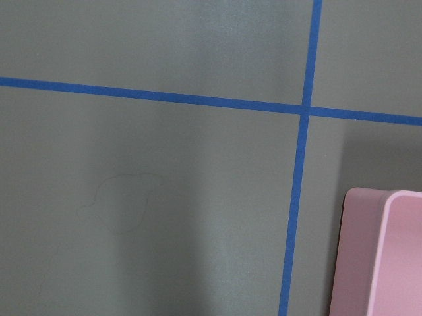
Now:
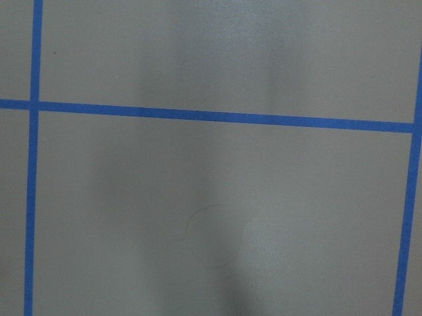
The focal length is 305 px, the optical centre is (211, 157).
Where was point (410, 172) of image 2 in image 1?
[298, 150]
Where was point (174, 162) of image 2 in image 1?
[86, 134]
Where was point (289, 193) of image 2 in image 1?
[190, 166]
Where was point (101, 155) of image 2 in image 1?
[20, 125]
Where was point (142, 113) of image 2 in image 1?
[59, 88]
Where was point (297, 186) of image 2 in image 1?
[197, 159]
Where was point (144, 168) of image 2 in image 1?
[58, 139]
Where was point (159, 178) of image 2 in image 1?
[72, 148]
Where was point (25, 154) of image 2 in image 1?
out of view
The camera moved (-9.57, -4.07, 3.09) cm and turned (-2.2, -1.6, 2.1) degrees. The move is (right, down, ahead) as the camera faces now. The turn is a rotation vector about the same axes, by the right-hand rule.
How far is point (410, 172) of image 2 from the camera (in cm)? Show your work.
Match in image 1: (298, 150)
Lens distortion: small
Corrected for the turn = (298, 150) rotated by (2.2, 1.6, -2.1) degrees = (307, 135)
Parallax in x = 307 - 410 = -103 px
Pixels from centre = 307 - 211 = 96 px
Depth = (focal length × move right - pixels from centre × move ahead) / parallax = (305 × (-9.57) - 96 × 3.09) / (-103) = (-2918.85 - 296.64) / (-103) = -3215.49 / (-103) = 31.2 cm
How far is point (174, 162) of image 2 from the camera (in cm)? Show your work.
Match in image 1: (86, 134)
Lens distortion: small
Corrected for the turn = (86, 134) rotated by (2.2, 1.6, -2.1) degrees = (94, 127)
Parallax in x = 94 - 174 = -80 px
Pixels from centre = 94 - 211 = -117 px
Depth = (focal length × move right - pixels from centre × move ahead) / parallax = (305 × (-9.57) - (-117) × 3.09) / (-80) = (-2918.85 - (-361.53)) / (-80) = -2557.32 / (-80) = 32.0 cm
